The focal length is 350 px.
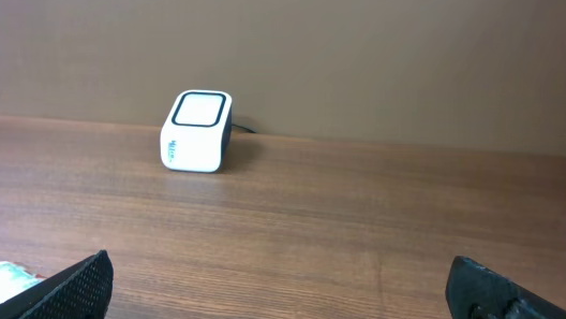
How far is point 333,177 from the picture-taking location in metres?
0.513

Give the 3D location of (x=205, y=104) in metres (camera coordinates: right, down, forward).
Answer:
(-0.121, -0.085, 0.536)

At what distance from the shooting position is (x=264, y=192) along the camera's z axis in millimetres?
471

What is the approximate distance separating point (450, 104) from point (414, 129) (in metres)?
0.070

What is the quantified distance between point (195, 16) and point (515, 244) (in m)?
0.543

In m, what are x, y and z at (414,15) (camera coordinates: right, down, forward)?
(0.199, -0.218, 0.519)

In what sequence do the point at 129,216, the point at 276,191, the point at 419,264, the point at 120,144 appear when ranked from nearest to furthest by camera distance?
the point at 419,264
the point at 129,216
the point at 276,191
the point at 120,144

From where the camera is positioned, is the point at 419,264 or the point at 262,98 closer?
the point at 419,264

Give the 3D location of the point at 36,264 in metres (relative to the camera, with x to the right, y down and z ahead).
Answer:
(-0.241, 0.103, 0.340)

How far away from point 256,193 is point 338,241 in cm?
13.1

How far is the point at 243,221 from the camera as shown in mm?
415

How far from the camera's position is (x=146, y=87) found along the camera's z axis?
2.029 ft

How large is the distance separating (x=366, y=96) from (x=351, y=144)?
8.8cm

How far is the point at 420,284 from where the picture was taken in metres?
0.342

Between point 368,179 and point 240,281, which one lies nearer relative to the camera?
point 240,281

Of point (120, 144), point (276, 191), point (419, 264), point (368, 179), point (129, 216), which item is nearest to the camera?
point (419, 264)

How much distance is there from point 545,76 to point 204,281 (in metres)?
0.584

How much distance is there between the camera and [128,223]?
40.2 cm

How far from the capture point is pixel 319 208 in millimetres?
444

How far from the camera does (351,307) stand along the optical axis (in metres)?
0.314

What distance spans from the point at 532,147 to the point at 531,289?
352 millimetres

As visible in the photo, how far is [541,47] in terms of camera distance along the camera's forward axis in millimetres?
522

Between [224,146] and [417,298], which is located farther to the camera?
[224,146]
